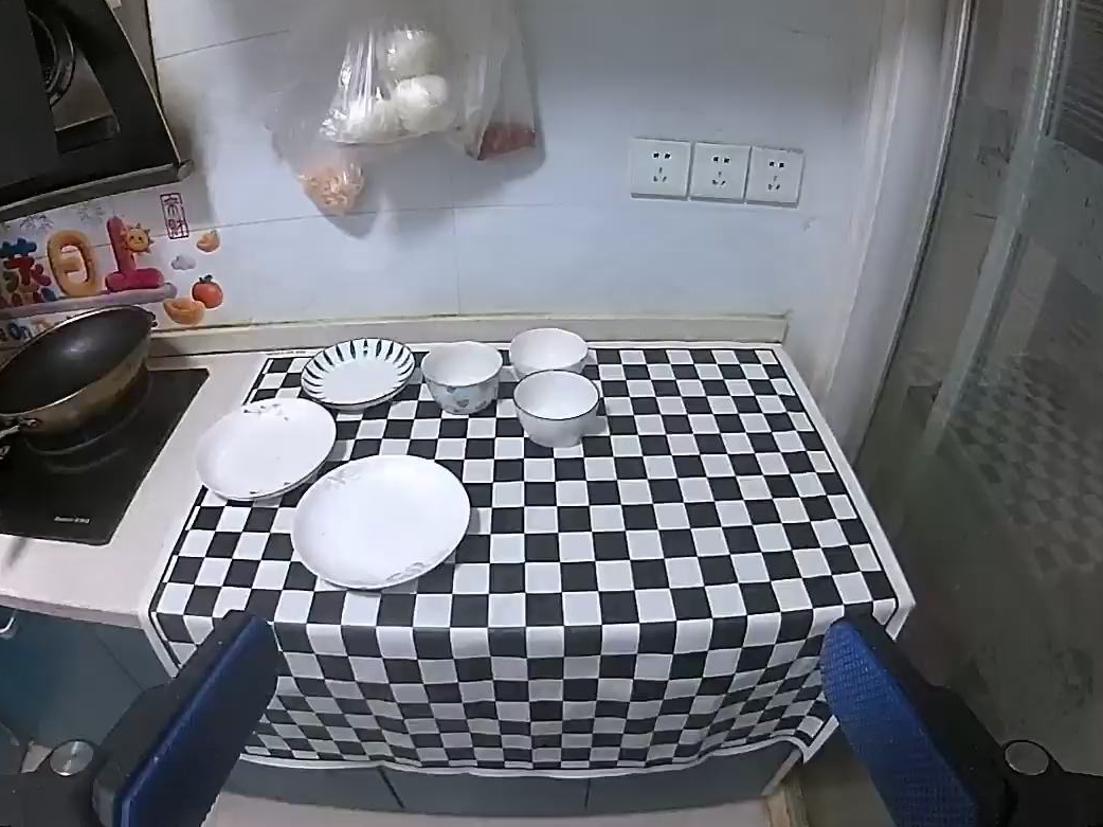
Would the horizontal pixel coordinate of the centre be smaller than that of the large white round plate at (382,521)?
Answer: No
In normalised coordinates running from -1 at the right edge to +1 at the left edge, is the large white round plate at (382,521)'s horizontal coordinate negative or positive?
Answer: Positive
